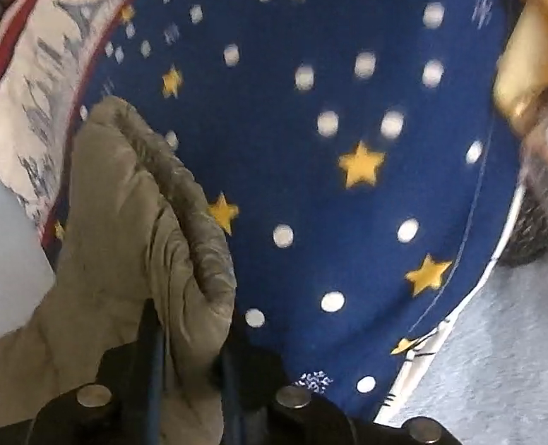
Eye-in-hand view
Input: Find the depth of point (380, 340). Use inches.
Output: Around 5.7 inches.
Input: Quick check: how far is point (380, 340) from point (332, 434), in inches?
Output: Around 3.0 inches.
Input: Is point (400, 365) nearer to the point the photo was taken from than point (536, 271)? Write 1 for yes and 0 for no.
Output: 1
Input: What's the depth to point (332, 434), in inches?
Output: Around 2.8 inches.
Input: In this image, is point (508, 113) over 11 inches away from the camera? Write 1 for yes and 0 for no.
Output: 0
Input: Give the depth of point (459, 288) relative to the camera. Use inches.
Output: Around 5.6 inches.
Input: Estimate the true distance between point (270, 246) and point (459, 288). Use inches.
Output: Around 2.7 inches.
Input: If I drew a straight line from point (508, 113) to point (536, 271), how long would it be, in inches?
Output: Around 3.1 inches.
